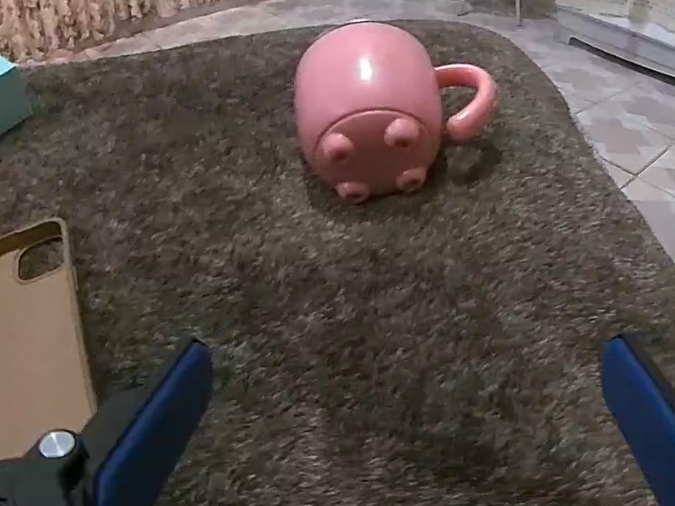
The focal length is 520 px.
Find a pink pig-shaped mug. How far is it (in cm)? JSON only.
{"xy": [378, 115], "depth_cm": 22.7}
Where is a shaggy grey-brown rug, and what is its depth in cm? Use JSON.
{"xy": [403, 395], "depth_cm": 16.4}
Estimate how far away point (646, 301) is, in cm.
19.8
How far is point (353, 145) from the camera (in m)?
0.23
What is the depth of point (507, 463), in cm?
14.2
